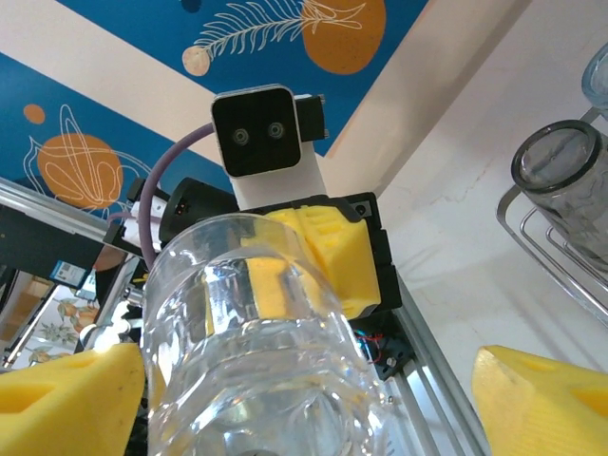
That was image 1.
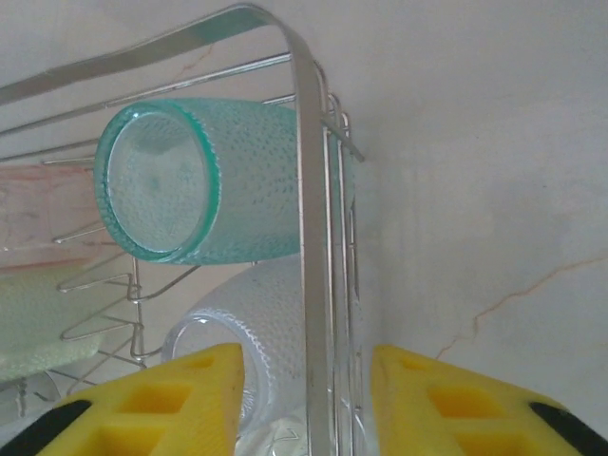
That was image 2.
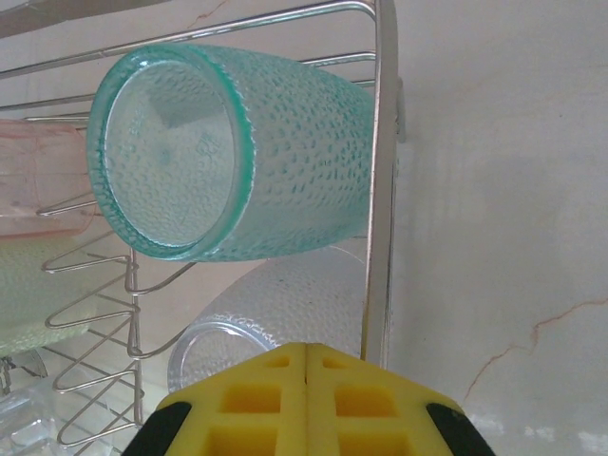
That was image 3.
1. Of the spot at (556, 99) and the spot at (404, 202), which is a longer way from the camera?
The spot at (404, 202)
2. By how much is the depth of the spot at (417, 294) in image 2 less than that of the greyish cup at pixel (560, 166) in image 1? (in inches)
2 inches
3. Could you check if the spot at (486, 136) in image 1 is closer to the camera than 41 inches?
Yes
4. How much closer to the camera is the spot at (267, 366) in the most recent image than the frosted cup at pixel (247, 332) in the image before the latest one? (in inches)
2 inches
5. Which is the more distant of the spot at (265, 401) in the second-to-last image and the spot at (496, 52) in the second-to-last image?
The spot at (496, 52) in the second-to-last image
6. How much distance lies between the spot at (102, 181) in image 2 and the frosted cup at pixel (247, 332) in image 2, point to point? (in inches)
About 3 inches
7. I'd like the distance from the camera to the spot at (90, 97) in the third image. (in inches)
About 11 inches
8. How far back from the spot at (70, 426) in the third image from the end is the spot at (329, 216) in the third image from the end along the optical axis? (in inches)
About 4 inches
